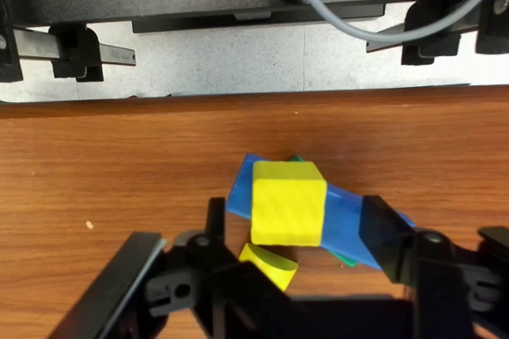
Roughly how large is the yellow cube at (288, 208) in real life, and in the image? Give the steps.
Real size ≈ 3.9 cm
Edges: (287, 245), (290, 162)
Size in pixels = √((290 − 287)² + (245 − 162)²) = 83 px
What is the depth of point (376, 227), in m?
0.155
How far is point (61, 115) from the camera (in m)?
0.214
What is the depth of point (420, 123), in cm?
19.3
